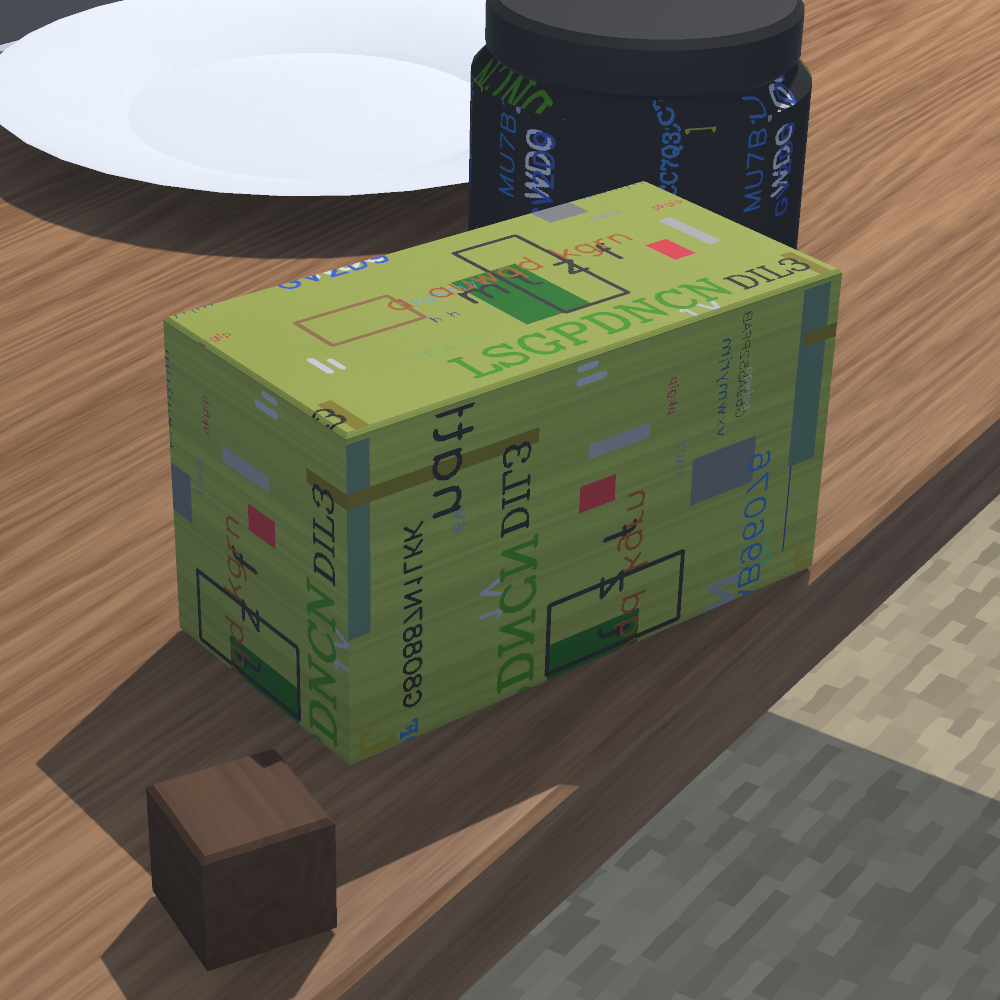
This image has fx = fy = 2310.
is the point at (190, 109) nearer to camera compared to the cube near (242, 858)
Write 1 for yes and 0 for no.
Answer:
0
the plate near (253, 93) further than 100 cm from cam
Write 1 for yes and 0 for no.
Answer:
0
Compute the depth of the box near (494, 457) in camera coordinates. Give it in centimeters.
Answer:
44.4
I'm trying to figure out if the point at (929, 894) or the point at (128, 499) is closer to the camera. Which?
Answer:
point at (128, 499)
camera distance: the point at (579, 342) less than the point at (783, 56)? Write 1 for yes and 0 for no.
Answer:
1
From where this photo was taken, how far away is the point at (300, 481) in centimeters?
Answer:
43.5
